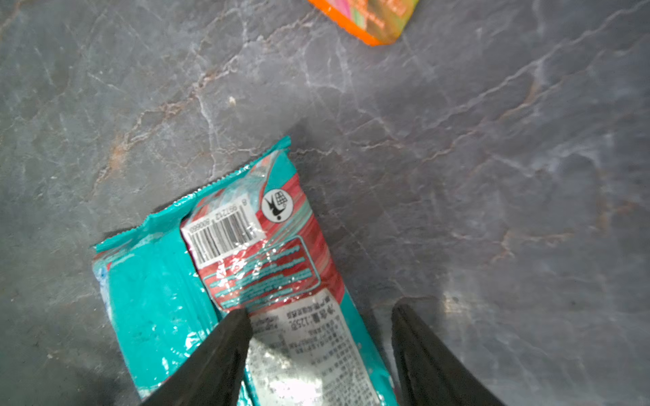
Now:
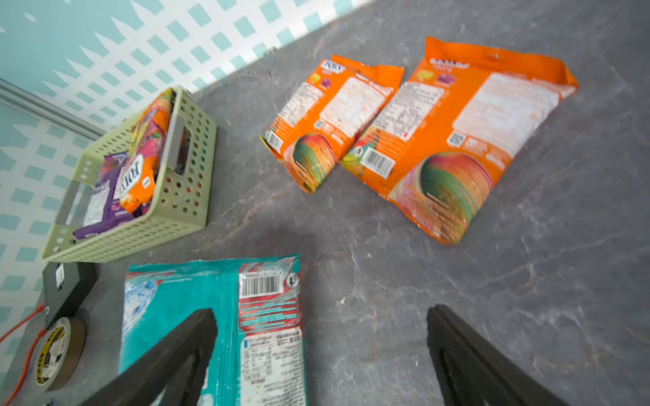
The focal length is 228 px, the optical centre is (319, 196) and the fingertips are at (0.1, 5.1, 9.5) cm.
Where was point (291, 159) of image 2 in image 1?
out of view
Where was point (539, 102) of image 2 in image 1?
out of view
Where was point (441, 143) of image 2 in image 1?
out of view
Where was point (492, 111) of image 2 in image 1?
out of view
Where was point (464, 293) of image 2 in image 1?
[404, 143]
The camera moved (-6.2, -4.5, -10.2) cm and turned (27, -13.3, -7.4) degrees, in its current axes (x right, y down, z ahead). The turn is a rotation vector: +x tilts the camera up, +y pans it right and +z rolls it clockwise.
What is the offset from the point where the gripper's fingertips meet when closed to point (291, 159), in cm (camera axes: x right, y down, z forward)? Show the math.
Same point in image 1: out of view, so can't triangulate
Depth by eye ≈ 29.0 cm
Right of the camera ≈ -3.6 cm
Down from the camera ≈ -4.4 cm
Offset = (right, down, depth) − fingertips = (-3.6, -4.4, 29.0) − (0.1, 5.1, 9.5) = (-3.7, -9.5, 19.5) cm
Would the fingertips close on that exact spot? no
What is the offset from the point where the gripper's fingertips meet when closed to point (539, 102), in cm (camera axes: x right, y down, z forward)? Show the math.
Same point in image 1: out of view, so can't triangulate
Depth by eye ≈ 18.7 cm
Right of the camera ≈ 18.2 cm
Down from the camera ≈ -7.3 cm
Offset = (right, down, depth) − fingertips = (18.2, -7.3, 18.7) − (0.1, 5.1, 9.5) = (18.1, -12.4, 9.2) cm
Would the fingertips close on that exact spot? no
